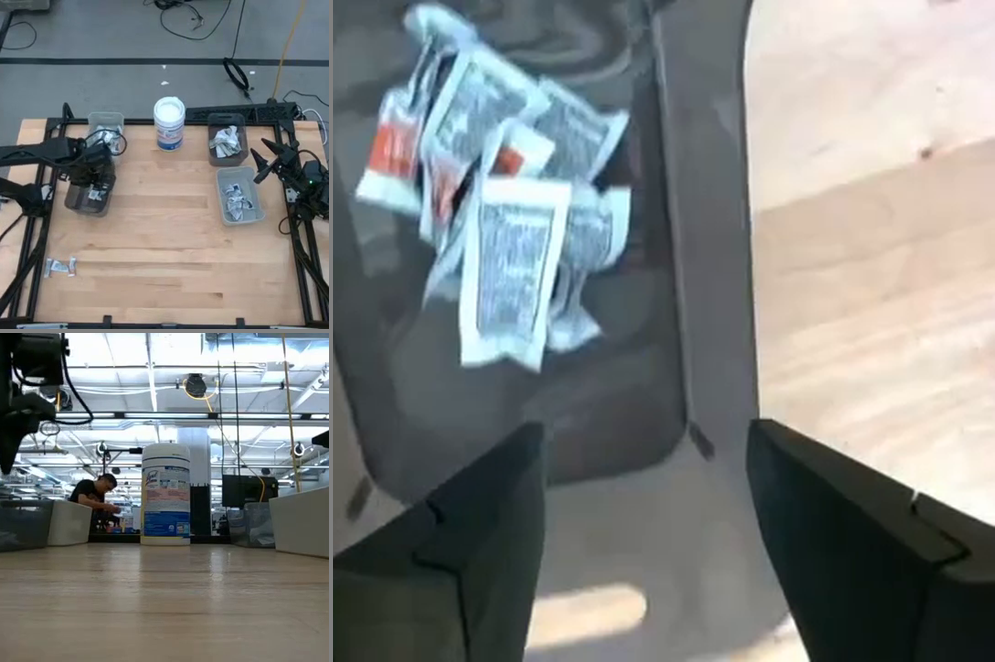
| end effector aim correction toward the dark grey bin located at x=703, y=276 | right by 3.0cm and up by 0.4cm |
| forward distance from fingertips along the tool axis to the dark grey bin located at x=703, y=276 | 10.6cm |
